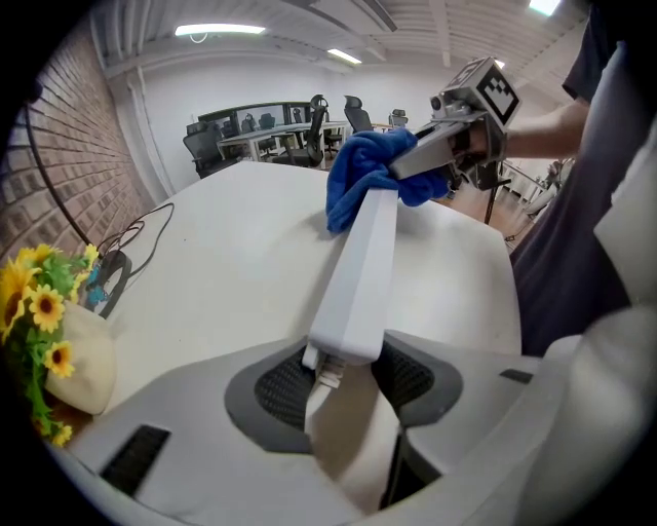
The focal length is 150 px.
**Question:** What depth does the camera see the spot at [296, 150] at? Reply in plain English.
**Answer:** 170.8 cm.

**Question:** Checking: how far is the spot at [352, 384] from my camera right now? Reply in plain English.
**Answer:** Looks like 8.9 cm.

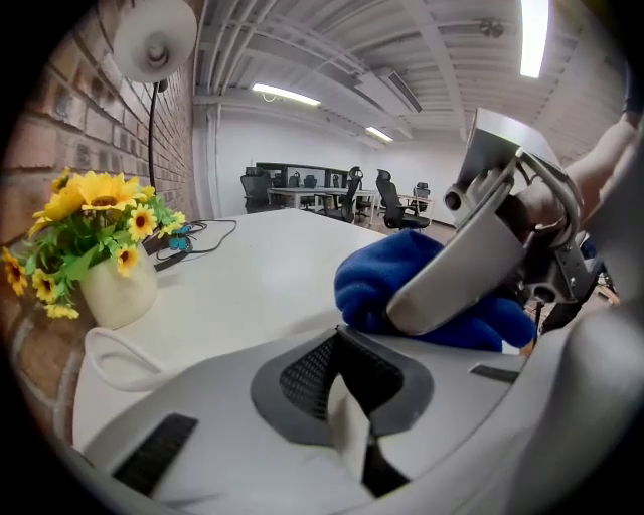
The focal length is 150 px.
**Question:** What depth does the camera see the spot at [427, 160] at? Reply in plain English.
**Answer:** 379.3 cm.

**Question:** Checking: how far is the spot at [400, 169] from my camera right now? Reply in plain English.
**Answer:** Looks like 436.9 cm.

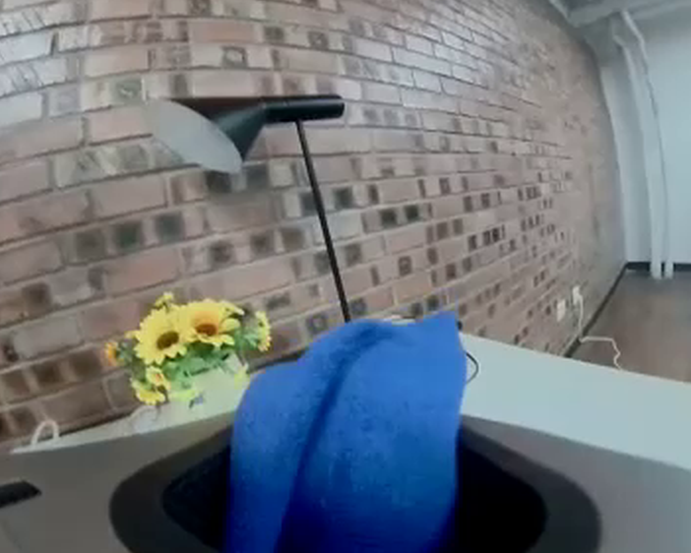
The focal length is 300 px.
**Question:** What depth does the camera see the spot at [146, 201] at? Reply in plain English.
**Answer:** 41.9 cm.

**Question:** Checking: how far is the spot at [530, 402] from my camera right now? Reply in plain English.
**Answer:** Looks like 30.7 cm.

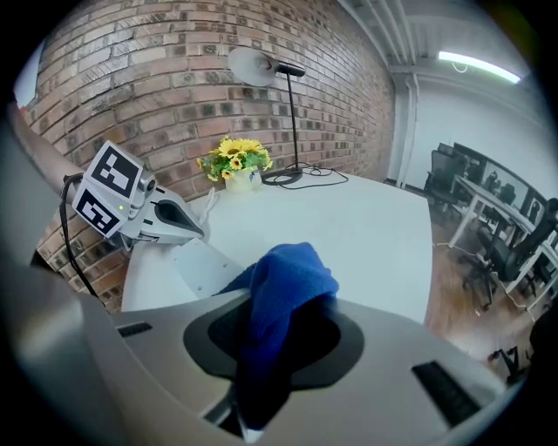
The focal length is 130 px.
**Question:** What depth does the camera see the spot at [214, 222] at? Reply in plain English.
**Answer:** 28.7 cm.

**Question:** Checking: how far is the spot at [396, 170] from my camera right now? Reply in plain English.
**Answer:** Looks like 233.3 cm.

